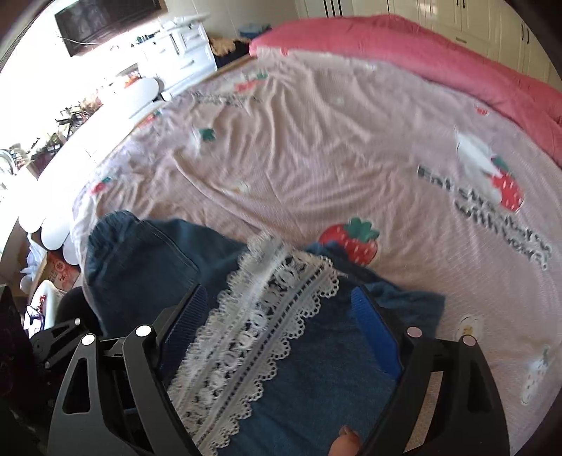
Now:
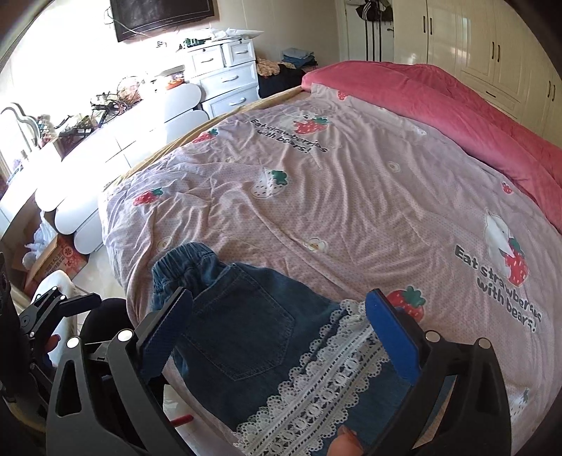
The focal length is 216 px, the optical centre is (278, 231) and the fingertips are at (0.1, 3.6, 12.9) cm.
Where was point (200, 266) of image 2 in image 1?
[118, 229]
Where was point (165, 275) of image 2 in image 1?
[93, 245]
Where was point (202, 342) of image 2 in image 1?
[120, 304]
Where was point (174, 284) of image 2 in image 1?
[99, 251]
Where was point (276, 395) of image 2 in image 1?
[184, 360]
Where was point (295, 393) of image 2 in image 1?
[196, 355]
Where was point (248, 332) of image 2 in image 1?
[159, 289]
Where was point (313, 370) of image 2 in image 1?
[213, 327]
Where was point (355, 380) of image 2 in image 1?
[268, 341]
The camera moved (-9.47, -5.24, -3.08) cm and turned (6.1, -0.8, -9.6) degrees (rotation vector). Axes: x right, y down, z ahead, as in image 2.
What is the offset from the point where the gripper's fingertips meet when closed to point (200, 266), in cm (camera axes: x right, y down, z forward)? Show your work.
Same point in image 1: (118, 229)
Lens distortion: too large to triangulate
Depth: about 23.7 cm
Right of the camera: about -9.1 cm
Down from the camera: about 4.1 cm
Offset = (right, down, depth) - fingertips = (-9.1, 4.1, 23.7) - (0.1, 3.6, 12.9) = (-9.2, 0.5, 10.8) cm
Between the fingers? no
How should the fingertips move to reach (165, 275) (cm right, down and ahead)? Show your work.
Same point in image 1: (93, 245)
Lens distortion: too large to triangulate
Depth: about 22.4 cm
Right of the camera: about -13.2 cm
Down from the camera: about 5.2 cm
Offset = (right, down, depth) - fingertips = (-13.2, 5.2, 22.4) - (0.1, 3.6, 12.9) = (-13.3, 1.6, 9.5) cm
Between the fingers? no
